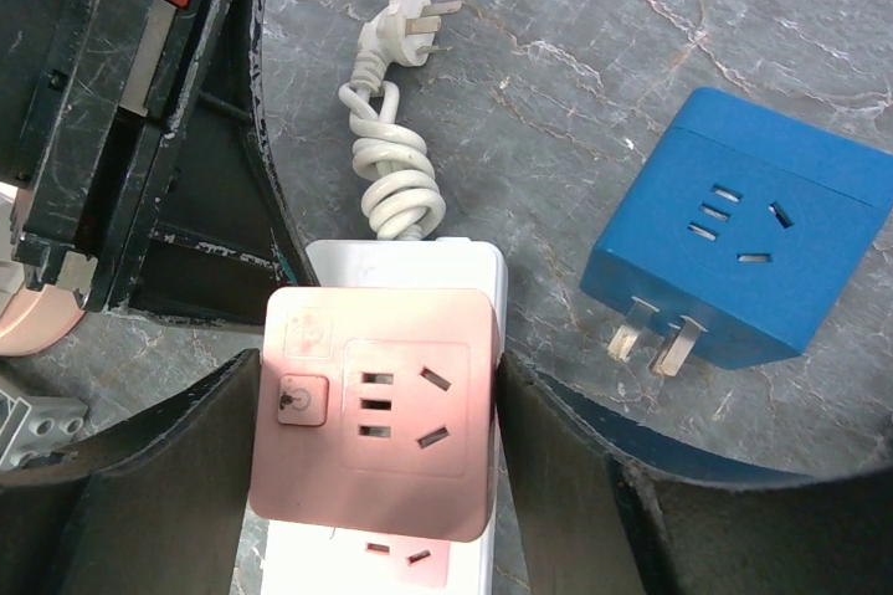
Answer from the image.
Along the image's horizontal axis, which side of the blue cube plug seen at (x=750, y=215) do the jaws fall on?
left
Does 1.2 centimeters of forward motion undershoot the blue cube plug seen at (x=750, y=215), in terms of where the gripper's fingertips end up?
yes
